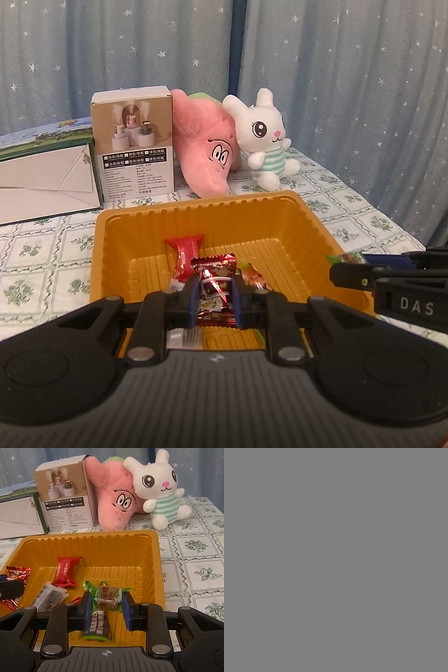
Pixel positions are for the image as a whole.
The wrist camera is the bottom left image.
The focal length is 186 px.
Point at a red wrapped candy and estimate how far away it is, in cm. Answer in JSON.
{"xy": [66, 571], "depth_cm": 31.7}
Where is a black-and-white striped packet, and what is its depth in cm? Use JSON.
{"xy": [50, 596], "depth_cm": 28.8}
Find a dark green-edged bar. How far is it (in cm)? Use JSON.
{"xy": [98, 624], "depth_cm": 24.4}
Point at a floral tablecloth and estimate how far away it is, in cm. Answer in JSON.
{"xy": [213, 569], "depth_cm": 30.6}
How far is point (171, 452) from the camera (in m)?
0.505
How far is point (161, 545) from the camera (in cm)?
38.5
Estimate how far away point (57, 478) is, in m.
0.418
